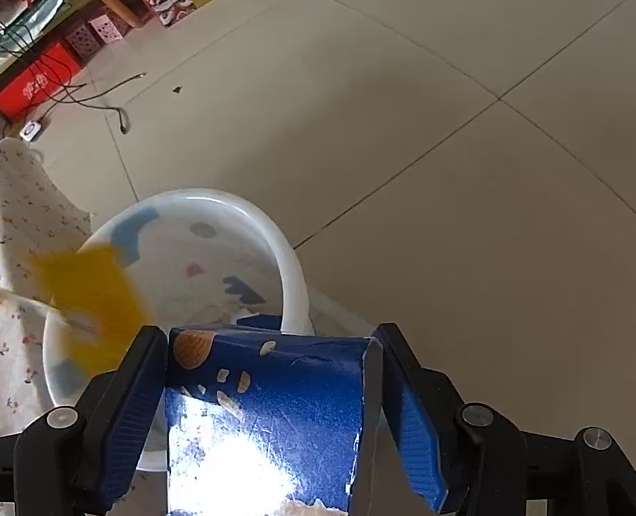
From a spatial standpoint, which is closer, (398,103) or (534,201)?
(534,201)

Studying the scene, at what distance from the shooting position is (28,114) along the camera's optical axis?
102.7 centimetres

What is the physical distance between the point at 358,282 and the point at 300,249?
9.9 centimetres

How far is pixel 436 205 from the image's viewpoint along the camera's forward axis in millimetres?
584

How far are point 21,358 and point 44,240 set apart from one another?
0.17m

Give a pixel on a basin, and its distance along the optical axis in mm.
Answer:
(191, 249), 342 mm

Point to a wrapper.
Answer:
[89,299]

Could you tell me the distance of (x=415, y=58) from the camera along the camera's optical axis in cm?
71.3

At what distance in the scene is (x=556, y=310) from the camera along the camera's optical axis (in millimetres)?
482

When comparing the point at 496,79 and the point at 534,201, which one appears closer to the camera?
the point at 534,201

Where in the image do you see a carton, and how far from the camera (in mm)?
(267, 465), 96 mm

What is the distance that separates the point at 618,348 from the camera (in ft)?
1.44

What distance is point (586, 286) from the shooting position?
481mm

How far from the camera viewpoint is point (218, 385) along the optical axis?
104 mm

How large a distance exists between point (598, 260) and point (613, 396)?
179mm

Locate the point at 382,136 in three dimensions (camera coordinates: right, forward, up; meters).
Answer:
(0.105, 0.658, 0.190)

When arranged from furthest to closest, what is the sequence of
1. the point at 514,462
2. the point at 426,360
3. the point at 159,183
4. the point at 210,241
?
the point at 159,183, the point at 426,360, the point at 210,241, the point at 514,462

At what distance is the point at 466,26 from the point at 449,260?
500 millimetres

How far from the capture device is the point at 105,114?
89.3cm

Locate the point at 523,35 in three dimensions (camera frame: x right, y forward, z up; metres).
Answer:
(0.406, 0.676, 0.410)
